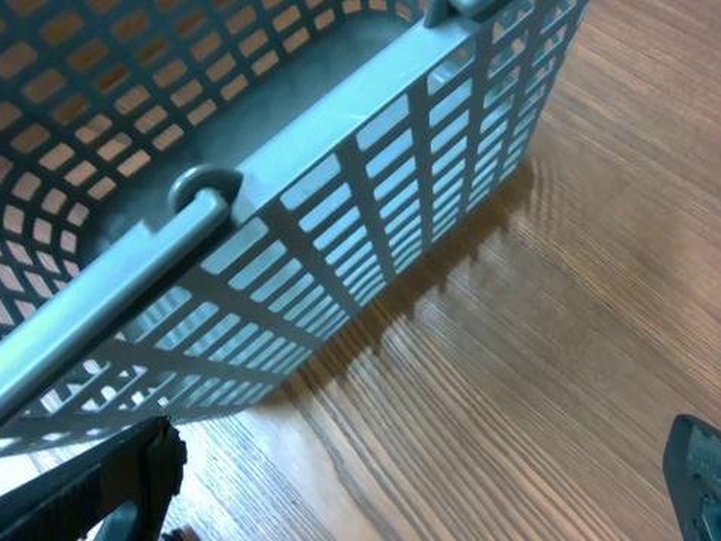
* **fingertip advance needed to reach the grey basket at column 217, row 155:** 0.37 m.
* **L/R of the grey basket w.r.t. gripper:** Left.
